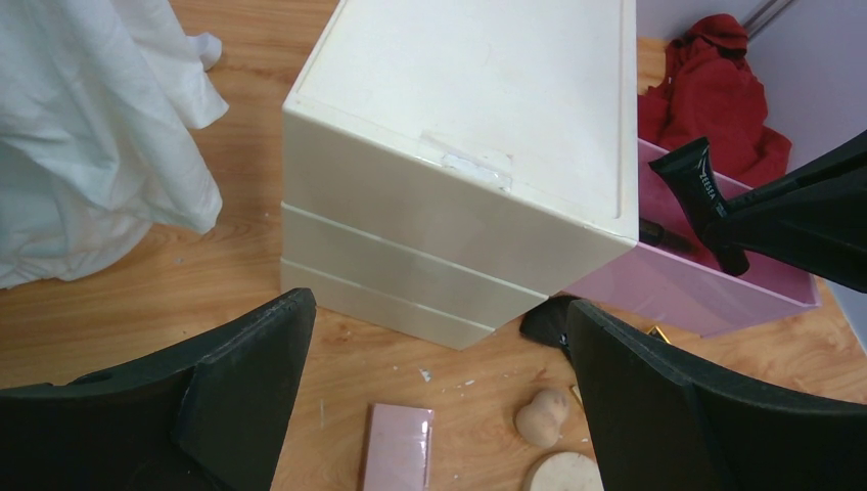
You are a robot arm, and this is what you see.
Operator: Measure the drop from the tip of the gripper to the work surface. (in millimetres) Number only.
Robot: 253
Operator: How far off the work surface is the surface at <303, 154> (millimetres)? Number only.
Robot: 216
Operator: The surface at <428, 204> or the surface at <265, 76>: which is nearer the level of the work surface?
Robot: surface at <265, 76>
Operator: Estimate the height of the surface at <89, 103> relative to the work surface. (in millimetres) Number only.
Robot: 215
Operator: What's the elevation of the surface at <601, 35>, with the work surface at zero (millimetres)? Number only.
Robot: 240
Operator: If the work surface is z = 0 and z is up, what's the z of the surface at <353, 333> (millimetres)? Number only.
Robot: 0
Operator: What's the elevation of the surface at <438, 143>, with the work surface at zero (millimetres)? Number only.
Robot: 240
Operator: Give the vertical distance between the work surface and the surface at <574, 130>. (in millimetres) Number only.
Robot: 240
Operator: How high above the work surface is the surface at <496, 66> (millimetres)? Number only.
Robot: 240
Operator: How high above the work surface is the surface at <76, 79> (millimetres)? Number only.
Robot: 225
